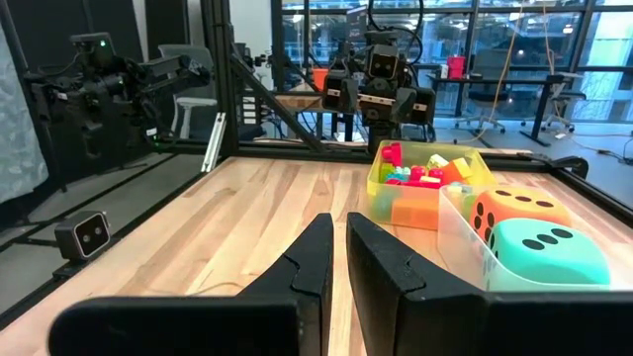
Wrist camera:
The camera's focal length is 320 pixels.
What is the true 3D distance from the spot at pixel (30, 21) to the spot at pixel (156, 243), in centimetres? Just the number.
240
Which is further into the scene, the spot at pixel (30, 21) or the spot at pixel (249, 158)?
spot at pixel (30, 21)
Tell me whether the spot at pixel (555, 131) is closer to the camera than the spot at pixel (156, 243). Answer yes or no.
No
